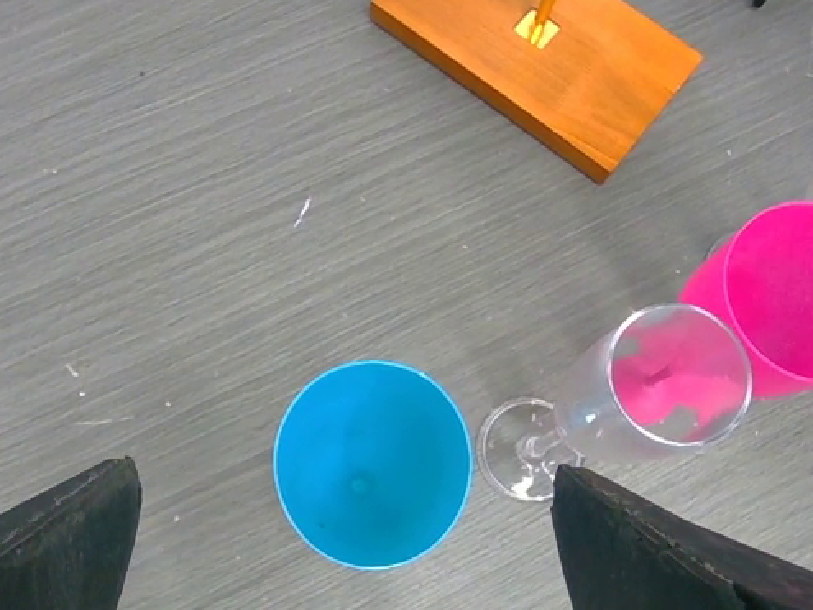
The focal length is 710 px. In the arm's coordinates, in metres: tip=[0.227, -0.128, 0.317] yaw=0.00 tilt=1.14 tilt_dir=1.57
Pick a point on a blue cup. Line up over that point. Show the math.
Blue cup: at (373, 448)
Going straight down, the gripper lands at: (340, 545)
Error right in the picture ≈ 0.018 m
Error up in the picture ≈ 0.050 m
Picture right, in the arm's axes = (cos(yaw), sin(yaw)) = (cos(0.00), sin(0.00)) = (1.000, 0.000)
Picture up, in the arm's axes = (-sin(yaw), cos(yaw)) = (0.000, 1.000)
Move = error right × picture right + error up × picture up = 0.018 × (1.000, 0.000) + 0.050 × (0.000, 1.000) = (0.018, 0.050) m
Goal = tip + move = (0.227, -0.128) + (0.018, 0.050) = (0.245, -0.078) m
Length of the move = √(0.018² + 0.050²) = 0.053 m
Lined up already (within 0.02 m)? 0.053 ≥ 0.02, so no
